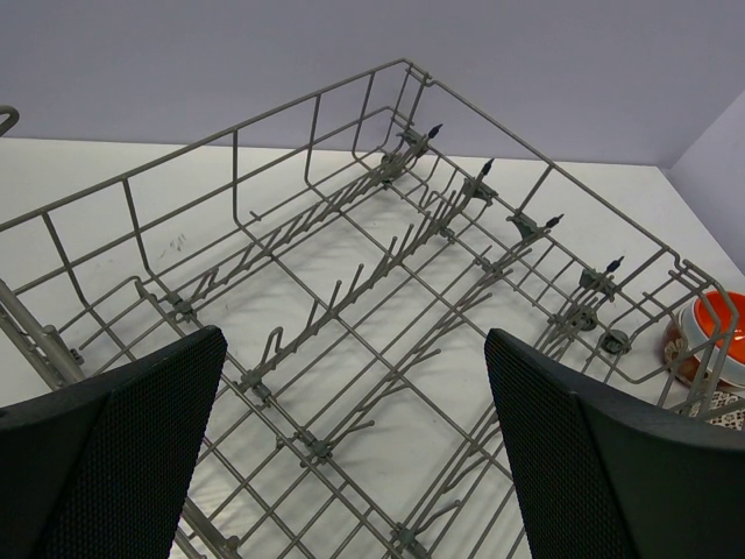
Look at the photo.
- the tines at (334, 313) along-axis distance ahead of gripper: 19.9 centimetres
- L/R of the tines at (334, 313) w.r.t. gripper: left
